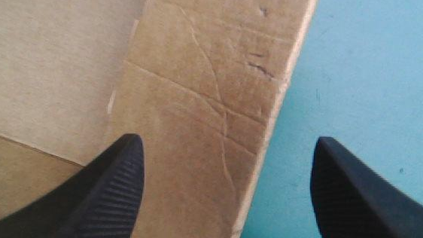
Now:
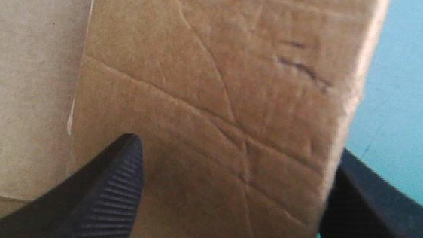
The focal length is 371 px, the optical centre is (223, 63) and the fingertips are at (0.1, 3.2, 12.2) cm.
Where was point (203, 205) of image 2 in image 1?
[197, 152]
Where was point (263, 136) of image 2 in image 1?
[236, 107]
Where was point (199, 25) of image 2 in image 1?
[203, 43]
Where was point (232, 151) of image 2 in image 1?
[217, 117]
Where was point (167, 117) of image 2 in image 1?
[179, 100]
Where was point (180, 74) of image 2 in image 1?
[189, 73]
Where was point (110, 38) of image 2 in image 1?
[144, 50]
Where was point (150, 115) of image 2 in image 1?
[167, 99]
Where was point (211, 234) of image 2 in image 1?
[200, 170]
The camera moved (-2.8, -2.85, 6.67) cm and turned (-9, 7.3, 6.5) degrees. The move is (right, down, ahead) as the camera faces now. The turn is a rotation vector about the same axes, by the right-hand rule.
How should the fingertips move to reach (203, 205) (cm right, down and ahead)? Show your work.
Same point in image 1: (197, 152)
Lens distortion: small
Without the rotation = (197, 152) rotated by (9, -7.3, -6.5) degrees = (157, 98)
Disparity in y = 98 − 205 = -107 px
Pixels from centre = 98 − 63 = 35 px
Depth = (focal length × move down − pixels from centre × move ahead) / disparity = (371 × (-2.85) − 35 × 6.67) / (-107) = (-1057.35 − 233.45) / (-107) = -1290.8 / (-107) = 12.1 cm
Right of the camera = (x − centre x) × depth / focal length = (203 − 223) × 12.1 / 371 = -0.7 cm
Down from the camera = (y − centre y) × depth / focal length = (205 − 63) × 12.1 / 371 = 4.6 cm
From the fingertips = (right, down, depth) − fingertips = (-0.7, 4.6, 12.1) − (0.1, 3.2, 12.2) = (-0.8, 1.4, -0.1) cm
Would closing now pinch that exact spot? maybe
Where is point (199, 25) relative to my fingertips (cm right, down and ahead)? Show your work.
Same point in image 1: (203, 43)
Lens distortion: small
Without the rotation = (203, 43) rotated by (9, -7.3, -6.5) degrees = (148, -12)
Disparity in x = 148 − 199 = -51 px
Pixels from centre = 148 − 223 = -75 px
Depth = (focal length × move right − pixels from centre × move ahead) / disparity = (371 × (-2.8) − (-75) × 6.67) / (-51) = (-1038.8 − (-500.25)) / (-51) = -538.55 / (-51) = 10.6 cm
Right of the camera = (x − centre x) × depth / focal length = (199 − 223) × 10.6 / 371 = -0.7 cm
Down from the camera = (y − centre y) × depth / focal length = (25 − 63) × 10.6 / 371 = -1.1 cm
From the fingertips = (right, down, depth) − fingertips = (-0.7, -1.1, 10.6) − (0.1, 3.2, 12.2) = (-0.8, -4.3, -1.6) cm
Would closing now pinch that exact spot? no
